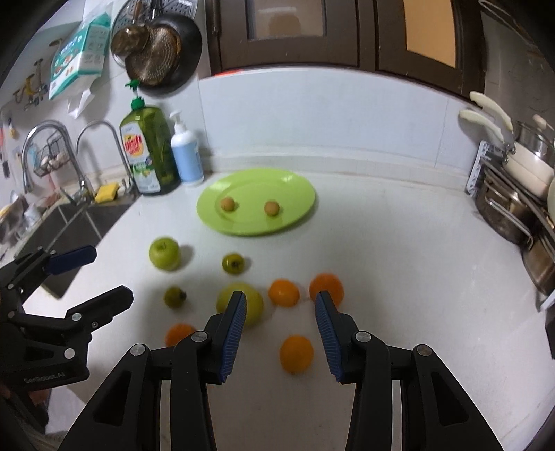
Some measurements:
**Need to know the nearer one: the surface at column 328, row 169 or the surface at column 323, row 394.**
The surface at column 323, row 394.

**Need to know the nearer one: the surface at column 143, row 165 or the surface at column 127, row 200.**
The surface at column 143, row 165.

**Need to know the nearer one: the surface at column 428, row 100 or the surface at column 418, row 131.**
The surface at column 428, row 100.

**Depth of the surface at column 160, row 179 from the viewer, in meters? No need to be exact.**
About 0.43 meters.

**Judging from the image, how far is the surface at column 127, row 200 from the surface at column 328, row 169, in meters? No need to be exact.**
About 0.57 meters.

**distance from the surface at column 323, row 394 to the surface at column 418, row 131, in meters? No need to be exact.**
About 0.54 meters.

